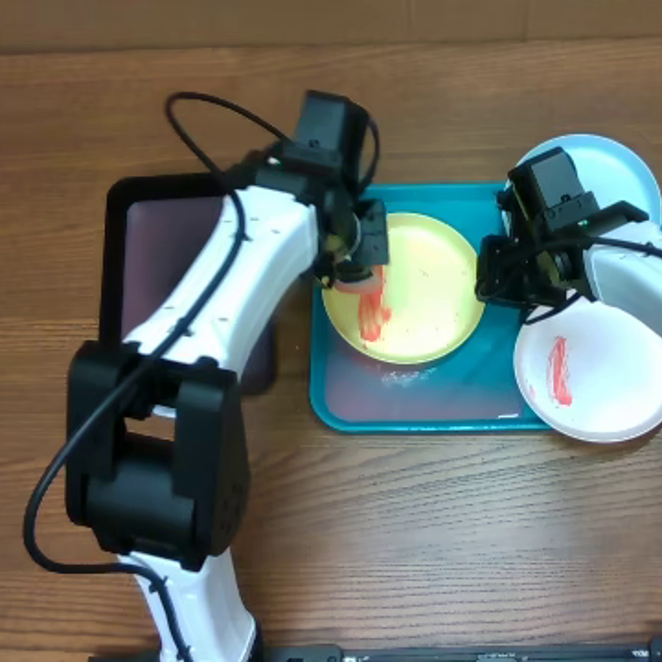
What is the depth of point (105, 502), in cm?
49.0
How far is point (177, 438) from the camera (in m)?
0.47
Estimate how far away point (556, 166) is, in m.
0.76
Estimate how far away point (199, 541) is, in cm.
48.8
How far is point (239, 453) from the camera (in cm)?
50.8
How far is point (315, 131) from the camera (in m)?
0.69
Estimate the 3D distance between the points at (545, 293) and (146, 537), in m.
0.47
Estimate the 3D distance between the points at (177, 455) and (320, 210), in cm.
22.6
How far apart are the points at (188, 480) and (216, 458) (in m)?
0.02
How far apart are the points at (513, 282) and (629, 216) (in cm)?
18.2
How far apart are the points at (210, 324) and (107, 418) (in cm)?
7.9
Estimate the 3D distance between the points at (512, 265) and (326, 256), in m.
0.20
